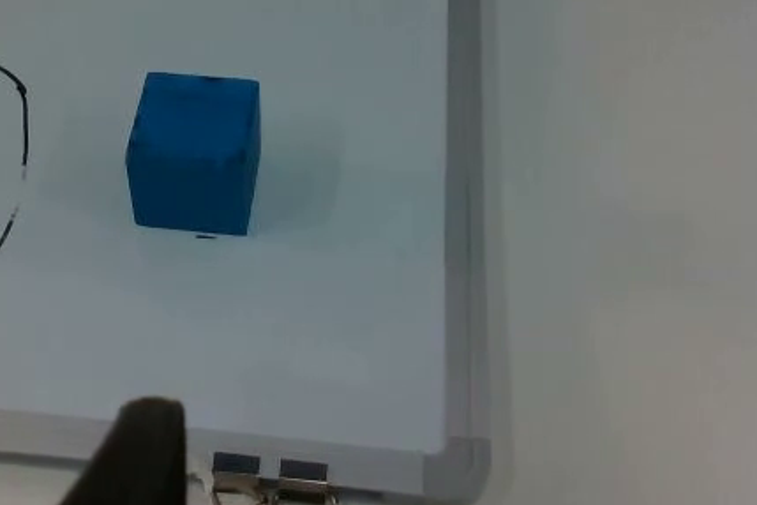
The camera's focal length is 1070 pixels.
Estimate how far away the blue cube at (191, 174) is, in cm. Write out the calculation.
Physical size: about 6.9 cm
Edge pixels: (187, 231), (198, 76)
Size in pixels = sqrt((198 - 187)^2 + (231 - 76)^2) = 155 px
Distance from the camera = focal length * physical size / size in pixels = 1070 * 6.9 / 155 = 47.6 cm
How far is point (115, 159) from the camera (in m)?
0.512
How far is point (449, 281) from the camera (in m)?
0.461
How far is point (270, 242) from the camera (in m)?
0.477
